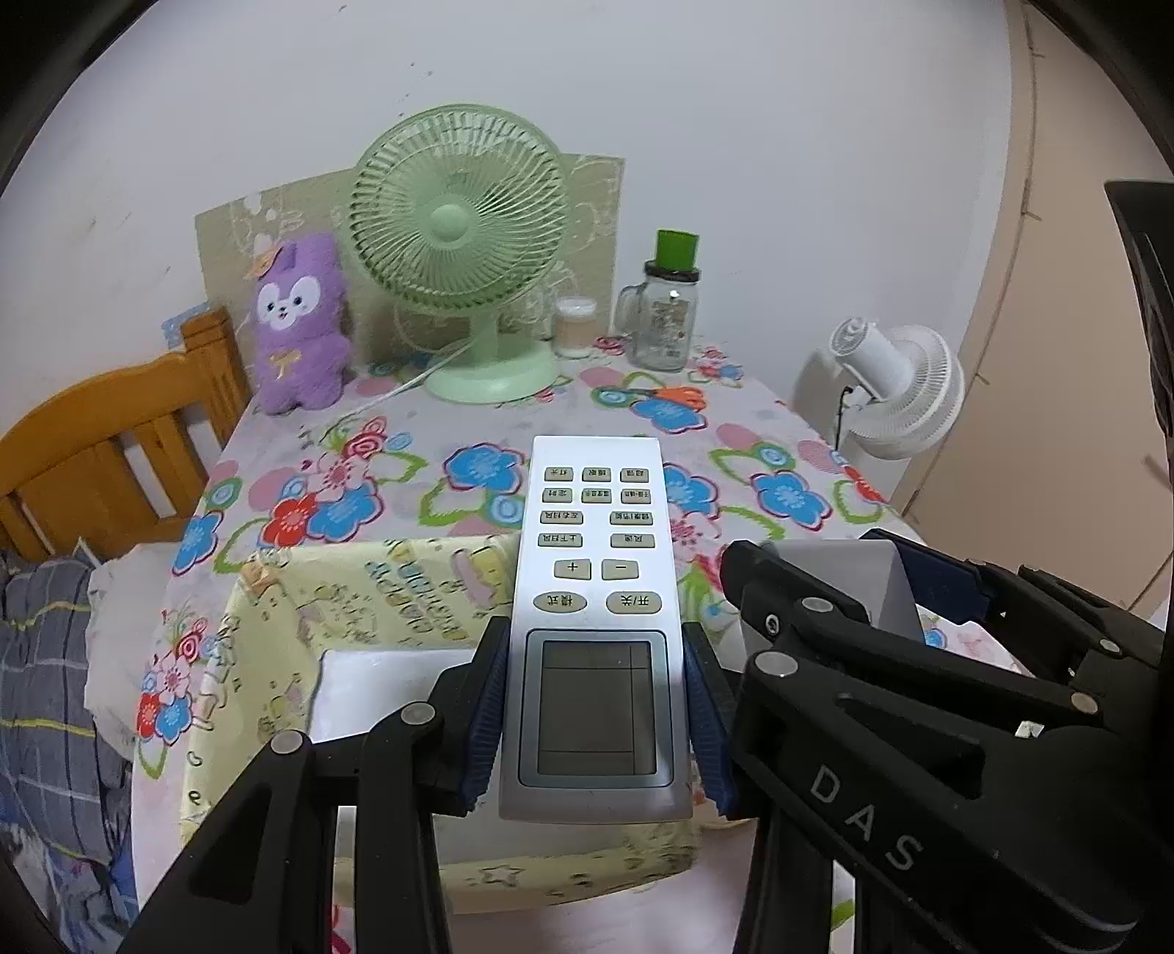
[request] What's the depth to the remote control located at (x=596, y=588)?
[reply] approx. 11.7 cm
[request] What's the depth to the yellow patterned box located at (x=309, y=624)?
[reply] approx. 22.1 cm
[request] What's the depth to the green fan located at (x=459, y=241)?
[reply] approx. 32.5 cm
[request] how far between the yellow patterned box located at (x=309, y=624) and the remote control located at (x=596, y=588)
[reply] approx. 20.1 cm
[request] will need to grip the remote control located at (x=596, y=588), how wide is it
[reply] approx. 4.3 cm
